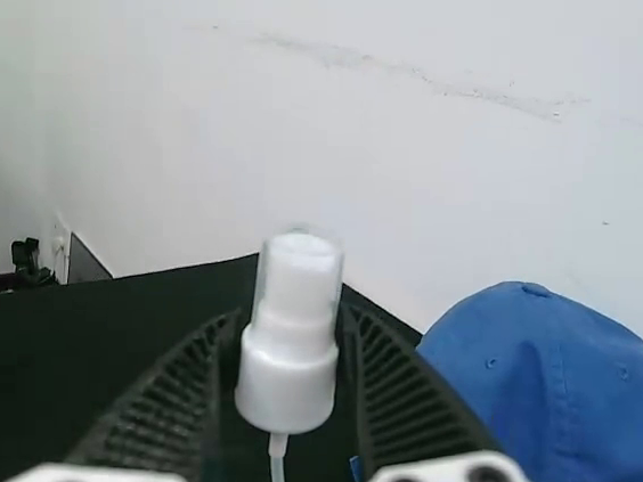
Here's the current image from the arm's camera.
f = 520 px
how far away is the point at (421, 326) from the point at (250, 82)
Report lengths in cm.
39.1 centimeters
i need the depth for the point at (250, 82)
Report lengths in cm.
68.6 centimeters
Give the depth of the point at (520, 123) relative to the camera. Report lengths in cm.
42.3 centimeters
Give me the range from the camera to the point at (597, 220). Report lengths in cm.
38.8 centimeters
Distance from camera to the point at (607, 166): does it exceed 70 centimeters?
no
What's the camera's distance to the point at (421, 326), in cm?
52.3 centimeters
